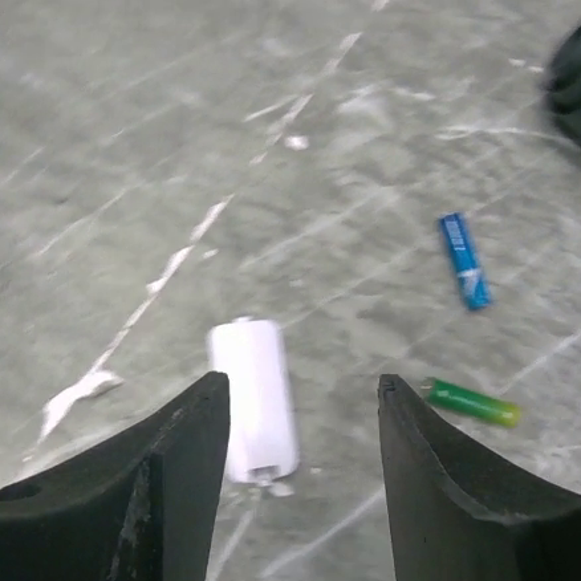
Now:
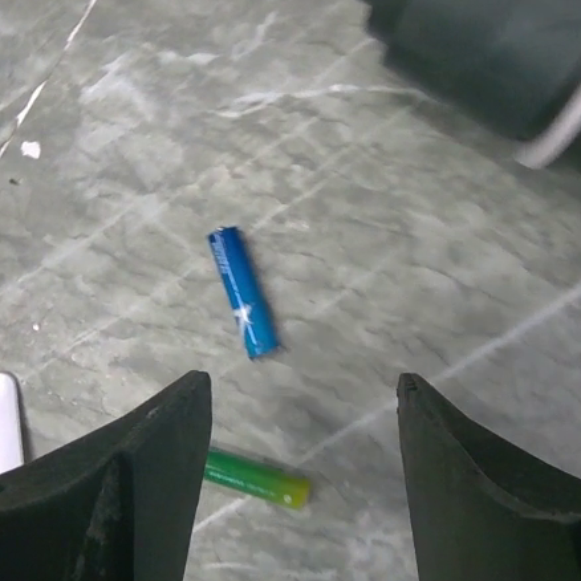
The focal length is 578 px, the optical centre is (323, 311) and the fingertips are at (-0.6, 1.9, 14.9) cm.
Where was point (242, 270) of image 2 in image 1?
[468, 243]
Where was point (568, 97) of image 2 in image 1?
out of view
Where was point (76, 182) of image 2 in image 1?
[332, 171]
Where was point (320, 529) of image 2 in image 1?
[515, 447]
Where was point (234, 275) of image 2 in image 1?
[465, 246]
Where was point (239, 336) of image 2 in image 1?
[460, 294]
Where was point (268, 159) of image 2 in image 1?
[471, 171]
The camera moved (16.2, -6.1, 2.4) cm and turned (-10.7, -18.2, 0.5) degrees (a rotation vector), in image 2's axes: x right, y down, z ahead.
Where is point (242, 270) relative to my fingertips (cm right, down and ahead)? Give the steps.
In image 1: (468, 243)
Lens distortion: small
Corrected for the turn = (468, 243) rotated by (10.7, 18.2, -0.5) degrees = (700, 107)
Disparity in x = 700 - 242 = 458 px
Pixels from centre = 700 - 323 = 377 px
Depth = (focal length * move right - pixels from centre * move ahead) / disparity = (578 * 16.2 - 377 * 2.4) / 458 = (9363.6 - 904.8) / 458 = 8458.8 / 458 = 18.5 cm
Right of the camera = (x - centre x) * depth / focal length = (242 - 323) * 18.5 / 578 = -2.6 cm
Down from the camera = (y - centre y) * depth / focal length = (270 - 311) * 18.5 / 578 = -1.3 cm
Offset = (right, down, depth) - fingertips = (-2.6, -1.3, 18.5) - (-0.6, 1.9, 14.9) = (-2.0, -3.2, 3.6) cm
If I closed now, would that point be between the fingertips? no
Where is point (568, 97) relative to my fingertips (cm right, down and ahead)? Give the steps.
In image 1: out of view, so can't triangulate
Estimated depth ≈ 14.0 cm
Right of the camera = (x - centre x) * depth / focal length = (568 - 323) * 14.0 / 578 = 5.9 cm
Down from the camera = (y - centre y) * depth / focal length = (97 - 311) * 14.0 / 578 = -5.2 cm
Offset = (right, down, depth) - fingertips = (5.9, -5.2, 14.0) - (-0.6, 1.9, 14.9) = (6.5, -7.1, -0.9) cm
If I closed now, would that point be between the fingertips? no
